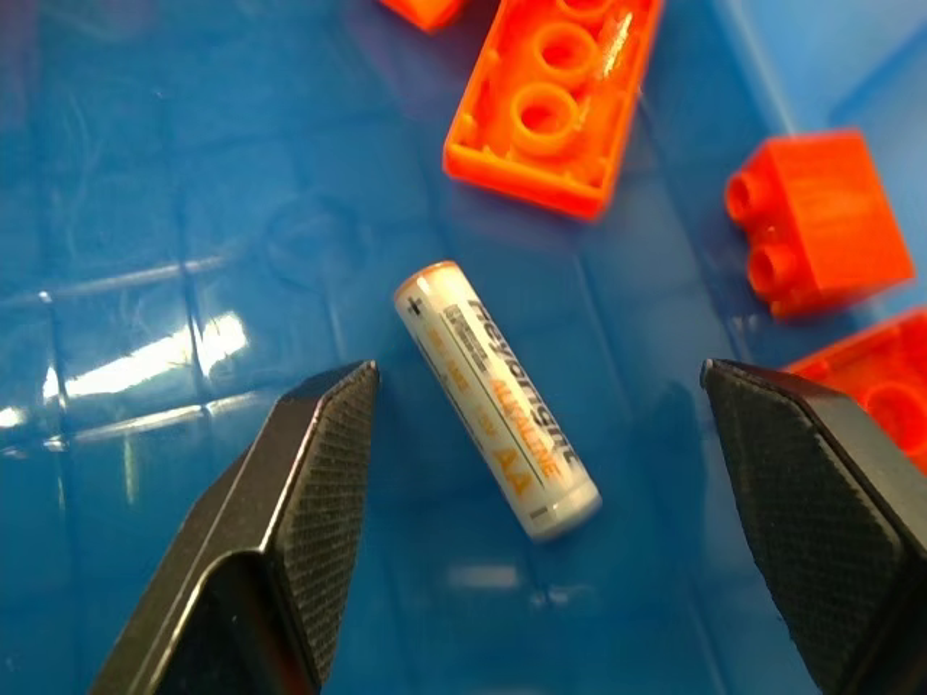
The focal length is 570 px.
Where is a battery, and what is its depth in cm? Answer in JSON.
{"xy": [539, 471], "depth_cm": 9.5}
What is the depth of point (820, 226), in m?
0.102
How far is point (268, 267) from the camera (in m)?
0.115
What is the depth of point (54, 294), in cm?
11.2
